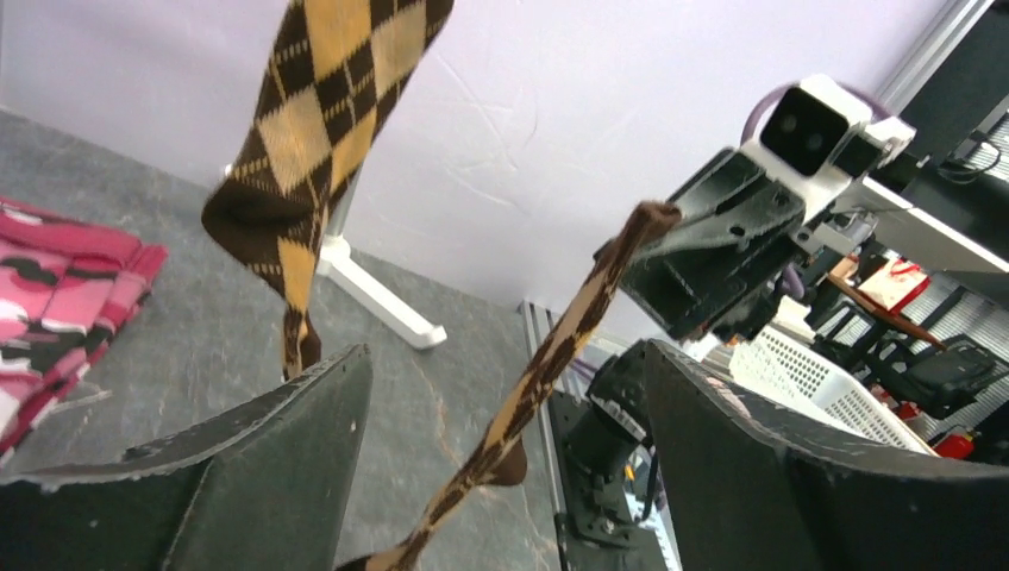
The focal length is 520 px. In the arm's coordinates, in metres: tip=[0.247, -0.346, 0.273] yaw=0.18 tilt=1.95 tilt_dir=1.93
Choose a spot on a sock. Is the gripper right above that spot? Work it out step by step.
Sock: at (653, 219)
Where the gripper would land: below the picture
Error right in the picture ≈ 0.040 m
Error up in the picture ≈ 0.054 m
Picture right, in the arm's axes = (cos(yaw), sin(yaw)) = (cos(0.18), sin(0.18)) = (0.984, 0.179)
Picture up, in the arm's axes = (-sin(yaw), cos(yaw)) = (-0.179, 0.984)
Move = error right × picture right + error up × picture up = 0.040 × (0.984, 0.179) + 0.054 × (-0.179, 0.984) = (0.030, 0.060) m
New position = tip + move = (0.247, -0.346) + (0.030, 0.060) = (0.277, -0.286) m
Length of the move = √(0.030² + 0.060²) = 0.067 m
Lined up (within 0.02 m)? 0.067 ≥ 0.02, so no
